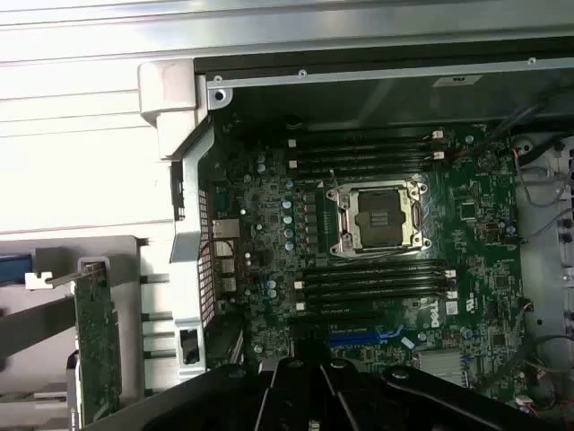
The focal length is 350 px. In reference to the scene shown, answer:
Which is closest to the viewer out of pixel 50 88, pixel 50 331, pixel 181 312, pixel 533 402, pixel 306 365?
pixel 306 365

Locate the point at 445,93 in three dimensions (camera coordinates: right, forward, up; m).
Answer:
(0.124, 0.273, 0.098)

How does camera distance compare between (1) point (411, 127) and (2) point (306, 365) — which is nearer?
(2) point (306, 365)

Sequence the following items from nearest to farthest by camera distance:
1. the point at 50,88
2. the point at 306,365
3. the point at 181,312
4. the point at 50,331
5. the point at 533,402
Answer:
the point at 306,365 → the point at 181,312 → the point at 50,331 → the point at 533,402 → the point at 50,88

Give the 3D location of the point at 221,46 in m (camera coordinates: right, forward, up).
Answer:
(-0.068, 0.373, 0.184)

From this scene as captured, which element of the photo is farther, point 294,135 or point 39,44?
point 39,44

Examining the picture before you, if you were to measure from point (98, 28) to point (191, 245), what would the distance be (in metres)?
0.308

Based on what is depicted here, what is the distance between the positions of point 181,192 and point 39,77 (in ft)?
0.932

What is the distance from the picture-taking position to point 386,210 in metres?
0.352

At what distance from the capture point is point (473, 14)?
0.371 metres

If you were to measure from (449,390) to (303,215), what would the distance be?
26.8 centimetres

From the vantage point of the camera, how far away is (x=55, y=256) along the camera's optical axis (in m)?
0.351

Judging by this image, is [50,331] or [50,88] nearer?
[50,331]

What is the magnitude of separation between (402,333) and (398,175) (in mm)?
159

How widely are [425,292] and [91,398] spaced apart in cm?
32.0

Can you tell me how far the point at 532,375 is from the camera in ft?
1.152

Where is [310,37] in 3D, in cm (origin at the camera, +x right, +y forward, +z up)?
(2.6, 37.2, 19.3)

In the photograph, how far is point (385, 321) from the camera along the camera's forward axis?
1.158ft

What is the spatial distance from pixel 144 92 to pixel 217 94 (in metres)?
0.043

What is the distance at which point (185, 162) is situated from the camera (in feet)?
0.721

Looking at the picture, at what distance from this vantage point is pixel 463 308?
1.163 ft

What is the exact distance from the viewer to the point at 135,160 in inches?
14.65

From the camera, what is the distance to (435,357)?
34.8cm
